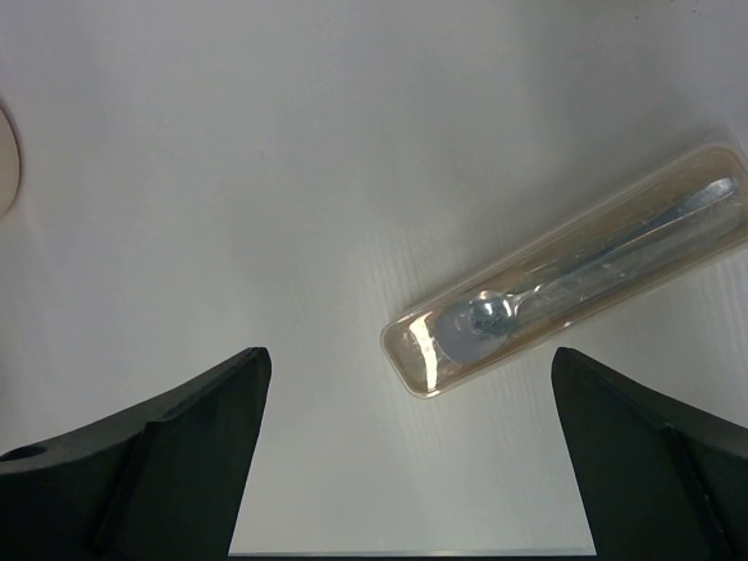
Input: What lateral offset do the fingertips have to make up to be aligned with the plastic case at 698,208? Report lengths in millimetres.
Output: It's 134 millimetres right.
Input: What's the remaining forward stroke to the plastic case at 698,208? Report lengths in millimetres.
Output: 98 millimetres or so.
